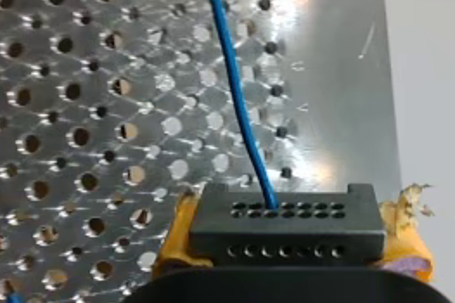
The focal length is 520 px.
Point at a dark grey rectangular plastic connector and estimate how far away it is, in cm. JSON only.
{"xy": [324, 227], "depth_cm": 11.7}
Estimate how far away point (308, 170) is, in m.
0.254
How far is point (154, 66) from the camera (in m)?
0.231
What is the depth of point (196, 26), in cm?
23.4
